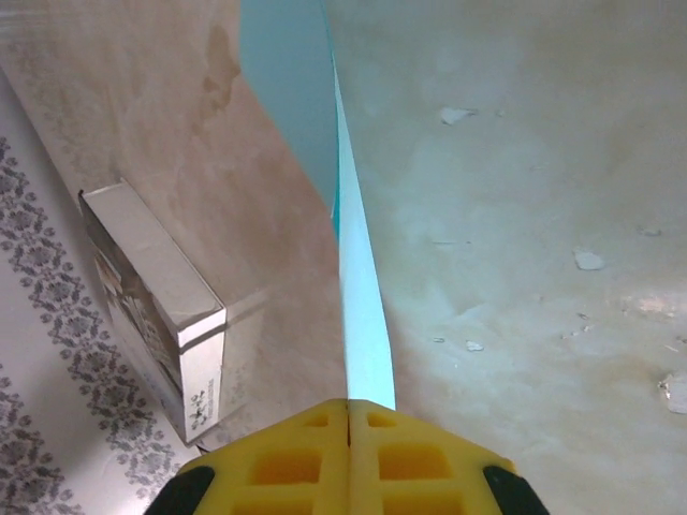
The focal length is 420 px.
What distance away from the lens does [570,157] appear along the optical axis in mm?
104

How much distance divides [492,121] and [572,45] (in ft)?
0.084

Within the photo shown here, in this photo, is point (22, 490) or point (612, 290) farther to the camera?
point (22, 490)

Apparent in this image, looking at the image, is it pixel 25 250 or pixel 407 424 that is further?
pixel 25 250

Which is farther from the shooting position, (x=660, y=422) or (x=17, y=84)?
(x=17, y=84)

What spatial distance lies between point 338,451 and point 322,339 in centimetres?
16.6

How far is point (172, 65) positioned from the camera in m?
0.233

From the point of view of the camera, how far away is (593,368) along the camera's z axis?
0.401 feet

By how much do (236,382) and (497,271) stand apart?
0.308 metres

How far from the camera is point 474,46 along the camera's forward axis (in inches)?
4.33

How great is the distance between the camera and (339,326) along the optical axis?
8.48 inches

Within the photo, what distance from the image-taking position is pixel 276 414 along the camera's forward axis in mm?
340

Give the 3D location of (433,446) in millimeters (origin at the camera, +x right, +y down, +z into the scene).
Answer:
(15, 31, 70)

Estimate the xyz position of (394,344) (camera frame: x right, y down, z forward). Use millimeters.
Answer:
(23, 37, 188)

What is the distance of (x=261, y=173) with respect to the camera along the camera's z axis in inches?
8.30

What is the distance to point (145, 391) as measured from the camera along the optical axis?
25.71 inches

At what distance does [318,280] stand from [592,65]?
147 millimetres
